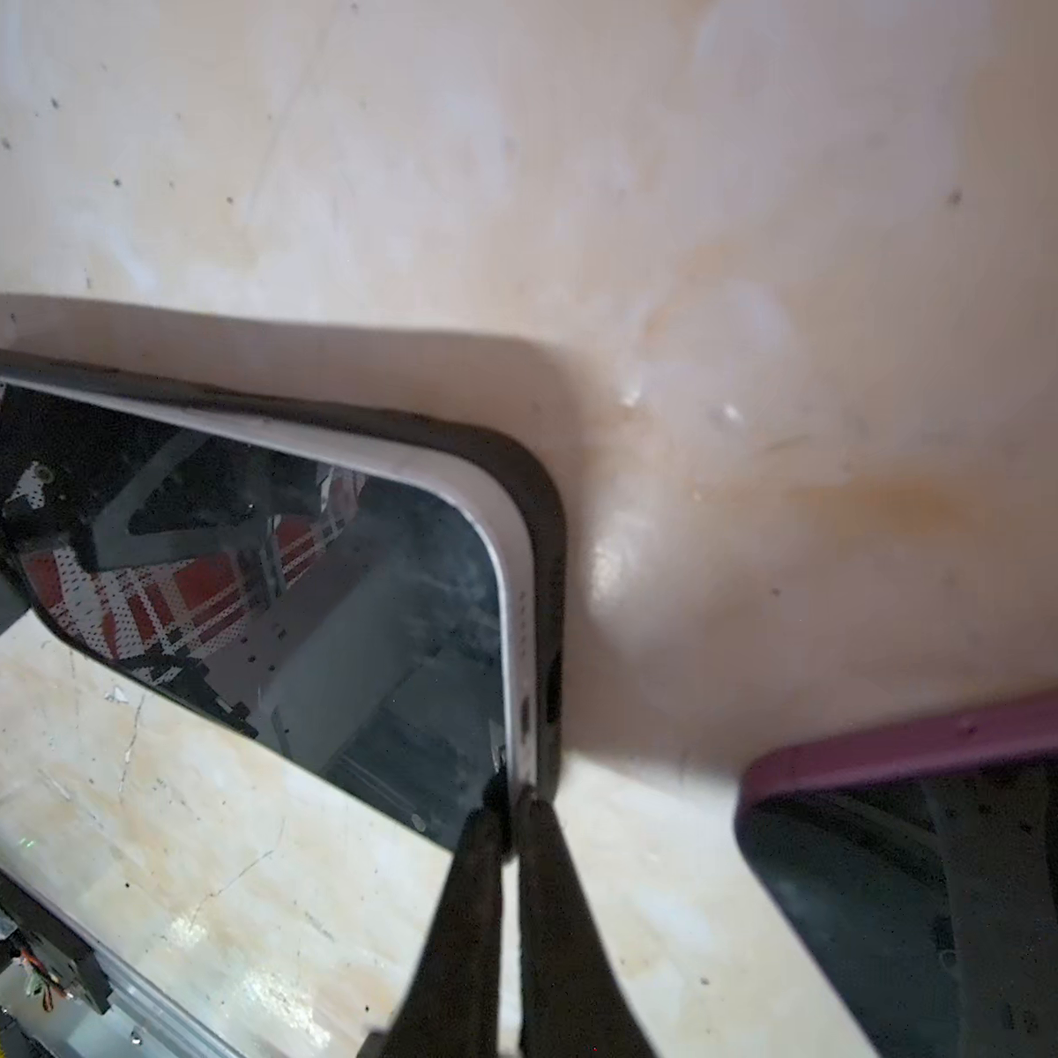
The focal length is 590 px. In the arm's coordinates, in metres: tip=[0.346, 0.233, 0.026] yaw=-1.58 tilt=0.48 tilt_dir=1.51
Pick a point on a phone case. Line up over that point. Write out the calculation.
Phone case: at (547, 567)
Spot straight below the gripper: (547, 769)
Gap right in the image: about 0.002 m
Gap up in the image: about 0.045 m
Image right, in the arm's axes = (cos(yaw), sin(yaw)) = (cos(-1.58), sin(-1.58)) = (-0.009, -1.000)
Image up, in the arm's axes = (-sin(yaw), cos(yaw)) = (1.000, -0.009)
Move = gap right * image right + gap up * image up = 0.002 * (-0.009, -1.000) + 0.045 * (1.000, -0.009) = (0.045, -0.002) m
Target = tip + move = (0.346, 0.233) + (0.045, -0.002) = (0.391, 0.231) m
Distance to move = sqrt(0.045^2 + (-0.002)^2) = 0.045 m
Lined up already (within 0.02 m)? 0.045 >= 0.02, so no
